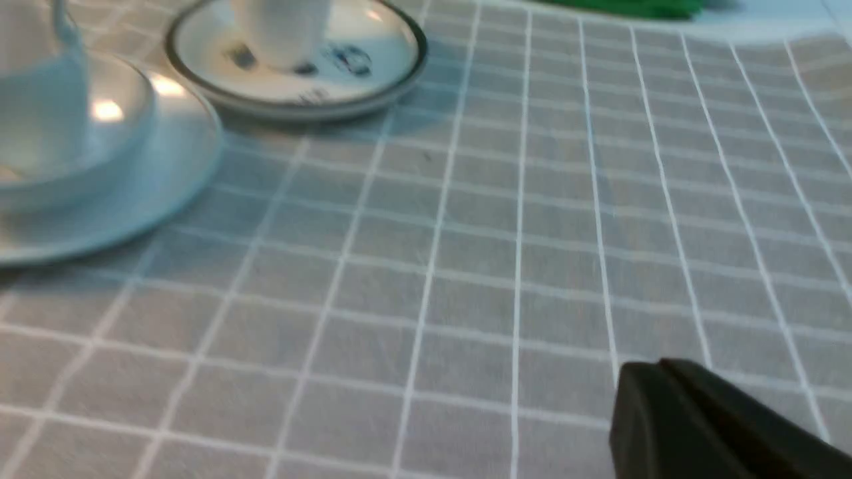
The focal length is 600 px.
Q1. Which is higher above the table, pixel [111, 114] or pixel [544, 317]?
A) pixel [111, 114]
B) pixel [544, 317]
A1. A)

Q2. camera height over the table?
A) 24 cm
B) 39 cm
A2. A)

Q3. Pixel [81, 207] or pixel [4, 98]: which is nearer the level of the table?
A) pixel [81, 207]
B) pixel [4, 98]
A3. A)

